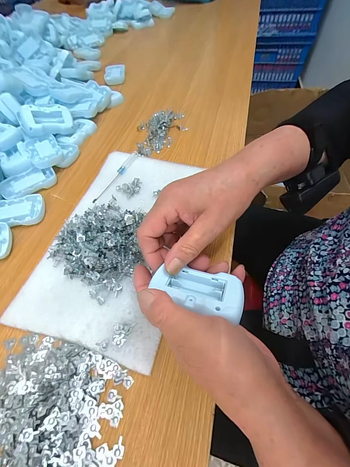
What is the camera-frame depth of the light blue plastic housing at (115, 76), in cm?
57.6
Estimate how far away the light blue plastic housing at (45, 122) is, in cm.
41.1
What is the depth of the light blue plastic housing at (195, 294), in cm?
20.4
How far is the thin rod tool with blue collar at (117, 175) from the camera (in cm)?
36.8
